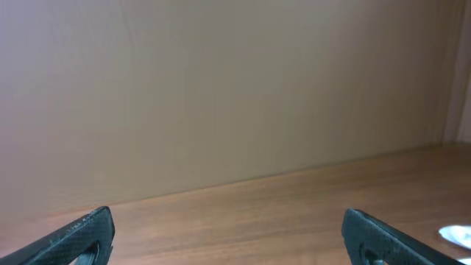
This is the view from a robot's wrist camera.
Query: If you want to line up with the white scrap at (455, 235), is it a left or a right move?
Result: right
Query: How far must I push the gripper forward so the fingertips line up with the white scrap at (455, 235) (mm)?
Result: 192
